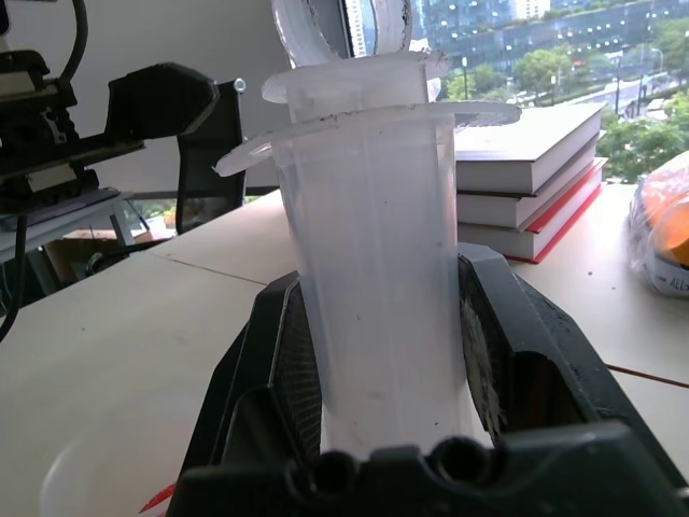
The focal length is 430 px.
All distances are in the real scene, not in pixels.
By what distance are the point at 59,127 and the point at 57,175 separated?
21 mm

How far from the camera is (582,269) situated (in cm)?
37.2

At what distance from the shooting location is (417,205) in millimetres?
77

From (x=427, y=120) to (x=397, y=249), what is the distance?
0.077 feet

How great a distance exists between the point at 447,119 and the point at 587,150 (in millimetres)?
459

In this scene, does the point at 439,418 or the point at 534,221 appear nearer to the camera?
the point at 439,418

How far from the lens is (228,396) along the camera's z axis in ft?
0.207

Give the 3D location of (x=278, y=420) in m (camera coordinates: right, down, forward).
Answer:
(-0.009, 0.024, 0.064)

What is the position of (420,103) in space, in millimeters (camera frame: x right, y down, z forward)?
(14, -27, 73)

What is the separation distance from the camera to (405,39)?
0.077m

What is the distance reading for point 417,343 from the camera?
0.280 ft

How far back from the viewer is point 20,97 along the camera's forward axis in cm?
17.2

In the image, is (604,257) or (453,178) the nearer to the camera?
(453,178)

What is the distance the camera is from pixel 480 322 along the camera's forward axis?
73 mm

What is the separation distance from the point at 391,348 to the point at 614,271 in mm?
361

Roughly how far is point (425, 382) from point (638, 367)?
9.63 inches

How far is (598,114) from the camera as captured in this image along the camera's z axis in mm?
457

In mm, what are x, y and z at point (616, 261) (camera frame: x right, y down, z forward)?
(252, 3, 380)

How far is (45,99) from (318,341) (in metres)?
0.175

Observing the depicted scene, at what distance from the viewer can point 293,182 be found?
81mm

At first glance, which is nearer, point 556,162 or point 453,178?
point 453,178
